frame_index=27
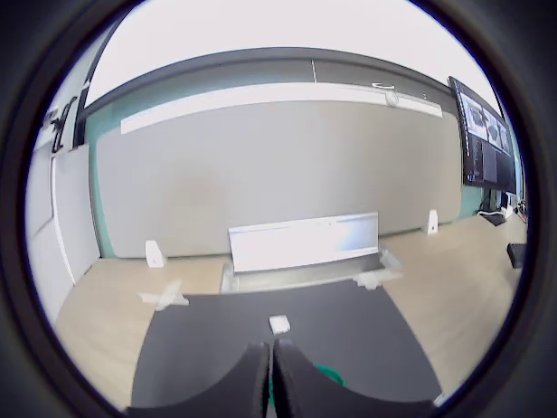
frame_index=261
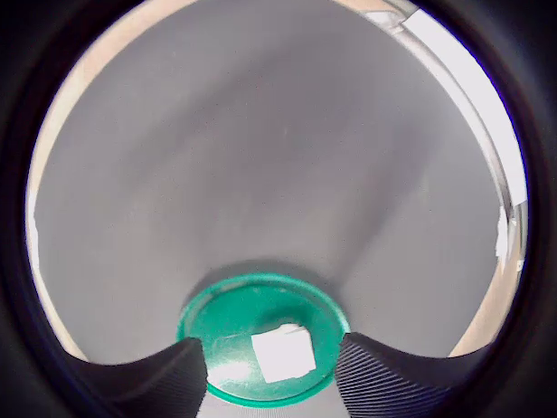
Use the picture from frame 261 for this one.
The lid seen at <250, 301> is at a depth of 11 centimeters.
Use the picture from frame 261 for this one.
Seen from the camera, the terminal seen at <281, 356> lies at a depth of 10 centimeters.
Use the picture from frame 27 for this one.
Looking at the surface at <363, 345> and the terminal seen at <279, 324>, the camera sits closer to the surface at <363, 345>.
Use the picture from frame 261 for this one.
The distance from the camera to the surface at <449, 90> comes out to 13 centimeters.
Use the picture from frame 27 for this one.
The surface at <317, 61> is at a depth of 45 centimeters.
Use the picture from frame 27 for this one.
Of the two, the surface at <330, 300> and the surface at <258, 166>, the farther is the surface at <258, 166>.
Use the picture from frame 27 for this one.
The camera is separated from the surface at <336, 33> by 41 centimeters.
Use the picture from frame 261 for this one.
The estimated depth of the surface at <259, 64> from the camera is 11 centimeters.
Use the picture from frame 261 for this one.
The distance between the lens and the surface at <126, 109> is 10 centimeters.
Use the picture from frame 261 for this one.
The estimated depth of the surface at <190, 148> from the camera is 11 centimeters.
